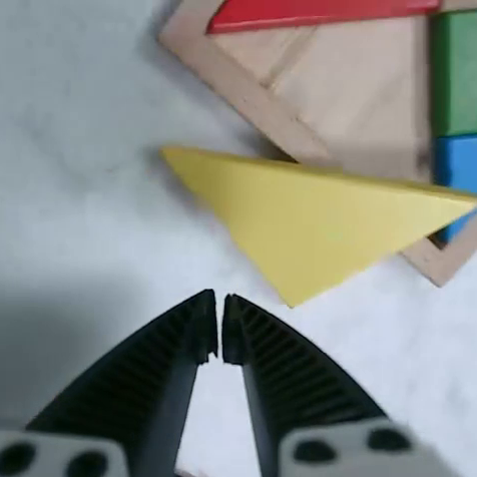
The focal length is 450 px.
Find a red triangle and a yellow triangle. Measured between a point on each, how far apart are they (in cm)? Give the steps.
Red triangle: at (237, 15), depth ≈ 14.1 cm
Yellow triangle: at (312, 225), depth ≈ 15.1 cm
Offset in the image plane ≈ 7.0 cm
Depth offset = 15.1 − 14.1 = 1.0 cm
Total distance = √(offset in the image plane² + depth offset²) = √(7.0² + 1.0²) = 7.1 cm
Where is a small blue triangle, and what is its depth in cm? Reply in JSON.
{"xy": [474, 162], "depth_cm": 15.4}
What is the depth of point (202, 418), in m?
0.184
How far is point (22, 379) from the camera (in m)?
0.178
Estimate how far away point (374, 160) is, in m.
0.163
